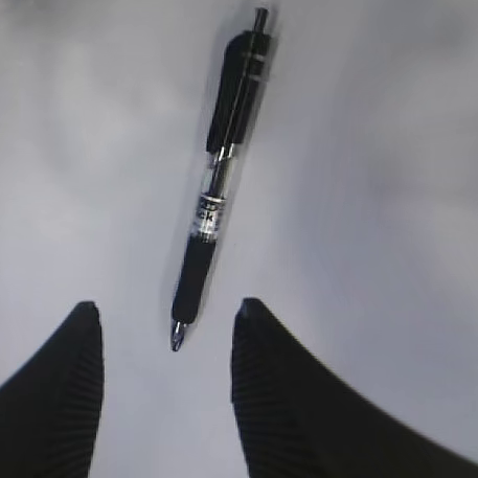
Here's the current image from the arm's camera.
Input: How much must you move, and which ways, to put your fingers on the pen near <245, 59>, in meters?
Output: Right by 0.033 m, up by 0.043 m and forward by 0.101 m
